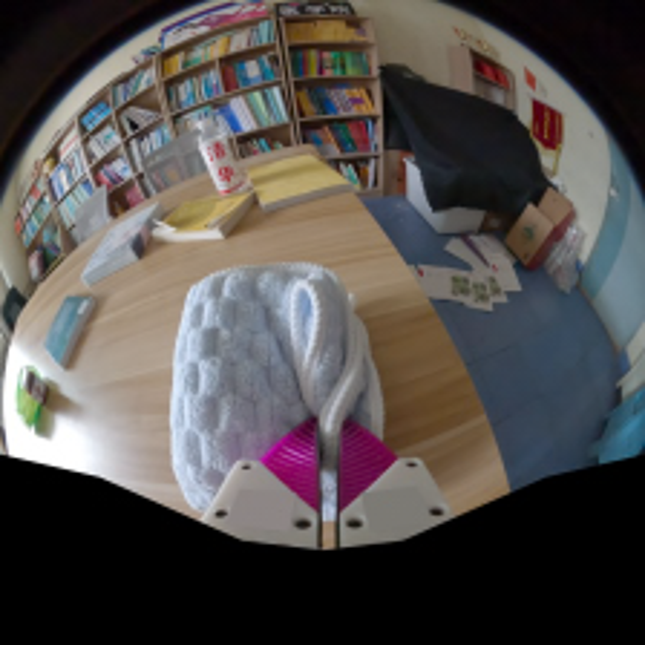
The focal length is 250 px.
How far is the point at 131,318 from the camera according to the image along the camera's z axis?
31.9cm

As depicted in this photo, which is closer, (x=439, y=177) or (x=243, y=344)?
(x=243, y=344)

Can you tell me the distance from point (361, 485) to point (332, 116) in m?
1.89

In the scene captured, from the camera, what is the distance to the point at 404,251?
142.0 cm

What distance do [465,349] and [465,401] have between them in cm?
95.1

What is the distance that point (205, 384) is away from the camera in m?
0.13

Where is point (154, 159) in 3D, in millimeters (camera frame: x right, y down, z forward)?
(-859, -824, 839)

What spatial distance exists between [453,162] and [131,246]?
157.8cm

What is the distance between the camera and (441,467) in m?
0.17

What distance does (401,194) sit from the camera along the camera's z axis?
1.85 metres

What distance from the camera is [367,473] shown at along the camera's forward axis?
0.09 m

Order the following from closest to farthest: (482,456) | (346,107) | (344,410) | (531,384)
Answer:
(344,410)
(482,456)
(531,384)
(346,107)

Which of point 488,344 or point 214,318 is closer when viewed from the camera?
point 214,318

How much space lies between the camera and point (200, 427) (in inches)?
4.59

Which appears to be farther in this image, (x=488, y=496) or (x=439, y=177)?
(x=439, y=177)

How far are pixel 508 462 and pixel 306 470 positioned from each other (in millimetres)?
1091

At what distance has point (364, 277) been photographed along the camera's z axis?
1.002 feet

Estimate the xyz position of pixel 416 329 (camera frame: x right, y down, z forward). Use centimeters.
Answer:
(9.8, 0.8, 25.4)

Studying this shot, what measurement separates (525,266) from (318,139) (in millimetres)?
1646

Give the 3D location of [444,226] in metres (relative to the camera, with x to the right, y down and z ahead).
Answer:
(0.791, -0.622, 1.415)

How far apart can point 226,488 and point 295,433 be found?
54 mm

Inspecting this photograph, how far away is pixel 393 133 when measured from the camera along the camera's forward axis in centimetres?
137.4

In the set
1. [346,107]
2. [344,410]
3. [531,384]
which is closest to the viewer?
[344,410]
